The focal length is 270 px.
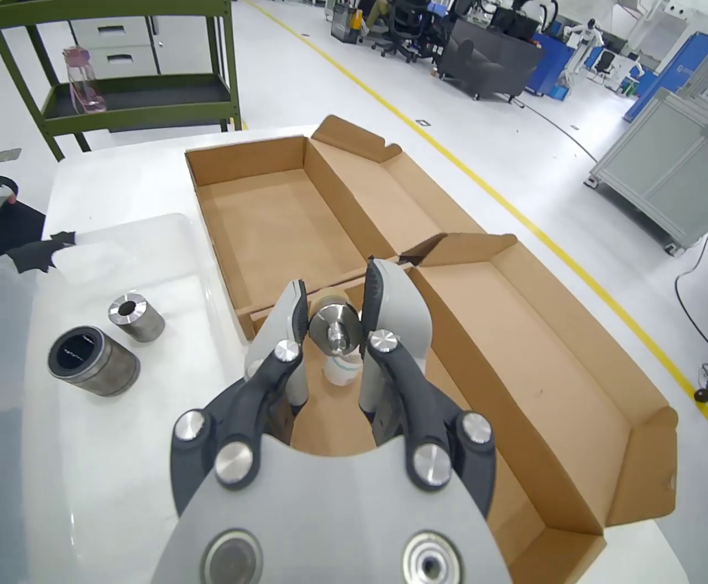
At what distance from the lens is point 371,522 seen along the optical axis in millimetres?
48

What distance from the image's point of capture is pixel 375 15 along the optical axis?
3225mm

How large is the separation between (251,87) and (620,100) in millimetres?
5657

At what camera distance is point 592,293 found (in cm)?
129.7

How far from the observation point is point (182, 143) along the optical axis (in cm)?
53.8

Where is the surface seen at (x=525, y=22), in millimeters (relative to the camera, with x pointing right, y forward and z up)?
(1748, 2314, 2515)

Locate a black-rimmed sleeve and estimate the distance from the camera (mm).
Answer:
(92, 361), 225 mm

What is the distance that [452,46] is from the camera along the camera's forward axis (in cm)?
281.4

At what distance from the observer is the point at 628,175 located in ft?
5.33

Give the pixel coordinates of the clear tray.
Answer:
(166,233)

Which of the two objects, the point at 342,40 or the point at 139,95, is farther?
the point at 342,40

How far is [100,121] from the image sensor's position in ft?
2.74

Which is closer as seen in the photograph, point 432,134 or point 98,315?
point 98,315

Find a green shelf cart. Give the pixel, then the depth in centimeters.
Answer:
(111,94), 98.4 centimeters

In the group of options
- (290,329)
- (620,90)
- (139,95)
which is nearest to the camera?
(290,329)

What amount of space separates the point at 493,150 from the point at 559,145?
968 millimetres

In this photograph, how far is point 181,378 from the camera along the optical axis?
0.29m

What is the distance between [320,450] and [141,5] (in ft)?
3.77

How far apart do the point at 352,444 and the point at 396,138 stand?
2075 millimetres

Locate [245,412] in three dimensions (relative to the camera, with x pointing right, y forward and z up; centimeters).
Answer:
(-2.6, 6.8, -3.4)
